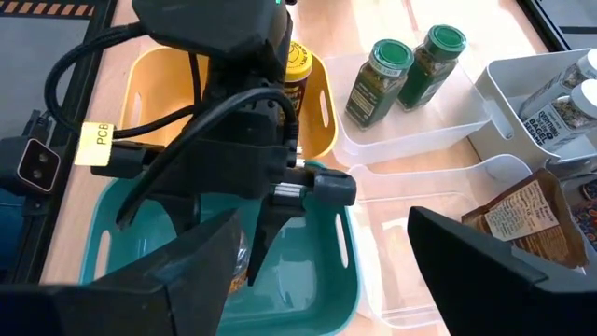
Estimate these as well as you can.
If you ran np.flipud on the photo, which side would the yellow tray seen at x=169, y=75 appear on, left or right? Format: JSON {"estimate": "left"}
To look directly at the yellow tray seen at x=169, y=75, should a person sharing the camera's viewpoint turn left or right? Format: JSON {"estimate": "left"}
